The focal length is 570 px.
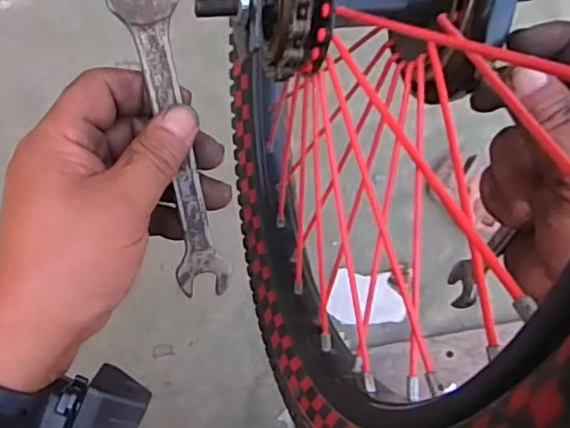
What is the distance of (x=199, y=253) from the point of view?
0.30 m

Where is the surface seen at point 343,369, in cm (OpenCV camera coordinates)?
(3.2, 9.3, 34.3)

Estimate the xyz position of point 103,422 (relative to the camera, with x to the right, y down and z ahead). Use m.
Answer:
(-0.083, 0.096, 0.242)

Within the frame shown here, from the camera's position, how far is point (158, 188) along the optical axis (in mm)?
251

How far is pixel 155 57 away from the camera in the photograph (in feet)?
0.87

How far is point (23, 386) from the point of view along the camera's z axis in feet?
0.72

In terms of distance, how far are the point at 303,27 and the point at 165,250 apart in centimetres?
50.2

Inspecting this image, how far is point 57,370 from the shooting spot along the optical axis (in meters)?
0.24

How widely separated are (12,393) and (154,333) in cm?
52.9

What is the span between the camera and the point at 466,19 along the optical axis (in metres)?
0.30

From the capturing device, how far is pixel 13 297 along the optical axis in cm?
21.9

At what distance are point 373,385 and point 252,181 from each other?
0.25 meters

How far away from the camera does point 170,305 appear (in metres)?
0.74

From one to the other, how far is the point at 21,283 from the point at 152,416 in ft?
1.88

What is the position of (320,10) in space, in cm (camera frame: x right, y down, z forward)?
(1.1, -8.8, 28.7)

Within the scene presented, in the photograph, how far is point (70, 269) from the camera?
22.1cm
